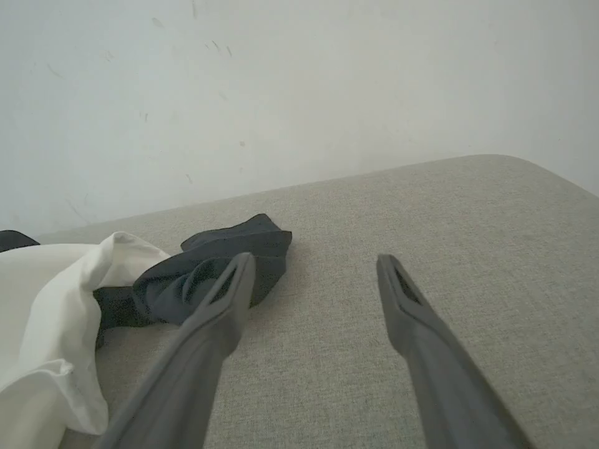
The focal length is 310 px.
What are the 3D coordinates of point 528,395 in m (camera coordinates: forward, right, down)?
(0.158, 0.125, 0.094)

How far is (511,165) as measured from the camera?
1.302ft

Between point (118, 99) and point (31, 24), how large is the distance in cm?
15.7

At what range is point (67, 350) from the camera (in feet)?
0.60

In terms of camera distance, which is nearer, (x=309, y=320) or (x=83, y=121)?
(x=309, y=320)

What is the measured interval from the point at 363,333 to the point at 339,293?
41 mm

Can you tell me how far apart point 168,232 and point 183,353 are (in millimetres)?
348

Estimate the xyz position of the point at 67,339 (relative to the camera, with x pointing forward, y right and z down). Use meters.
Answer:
(0.186, -0.139, 0.069)

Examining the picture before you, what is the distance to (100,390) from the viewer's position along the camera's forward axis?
7.76 inches

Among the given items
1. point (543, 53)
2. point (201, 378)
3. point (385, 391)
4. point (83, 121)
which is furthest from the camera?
point (83, 121)

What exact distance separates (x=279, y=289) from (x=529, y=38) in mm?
571

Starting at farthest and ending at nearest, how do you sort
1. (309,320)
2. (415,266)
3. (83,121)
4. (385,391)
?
(83,121) → (415,266) → (309,320) → (385,391)

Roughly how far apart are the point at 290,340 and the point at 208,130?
1.496ft

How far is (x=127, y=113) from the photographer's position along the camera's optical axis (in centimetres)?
54.7

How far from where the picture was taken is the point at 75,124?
1.827 ft

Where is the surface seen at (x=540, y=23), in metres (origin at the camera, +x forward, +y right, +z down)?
(0.455, 0.385, -0.324)

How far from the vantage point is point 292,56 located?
19.39 inches

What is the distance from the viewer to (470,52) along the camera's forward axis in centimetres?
48.2

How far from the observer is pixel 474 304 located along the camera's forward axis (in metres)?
0.21

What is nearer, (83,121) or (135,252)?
(135,252)

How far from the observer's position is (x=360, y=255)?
27.4 centimetres

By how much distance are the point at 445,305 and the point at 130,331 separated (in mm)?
243
